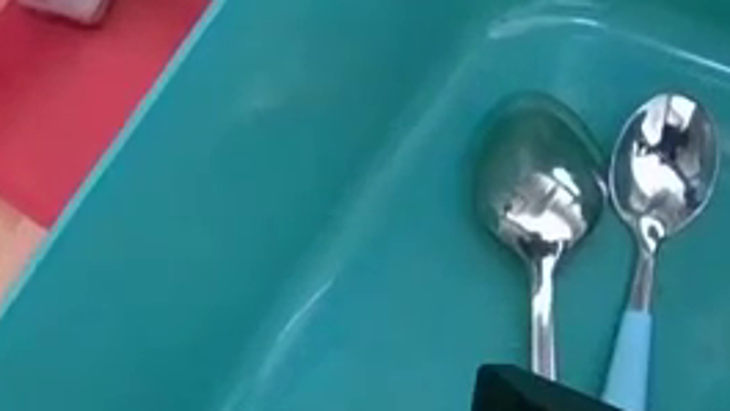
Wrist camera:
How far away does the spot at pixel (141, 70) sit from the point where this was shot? Around 0.35 m.
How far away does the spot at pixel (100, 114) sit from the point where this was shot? Around 0.35 m.
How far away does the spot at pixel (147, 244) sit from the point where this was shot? Around 0.22 m.
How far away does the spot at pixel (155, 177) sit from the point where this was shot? Around 0.22 m.
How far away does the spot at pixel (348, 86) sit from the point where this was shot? Around 0.28 m.
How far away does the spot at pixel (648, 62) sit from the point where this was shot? Around 0.32 m.
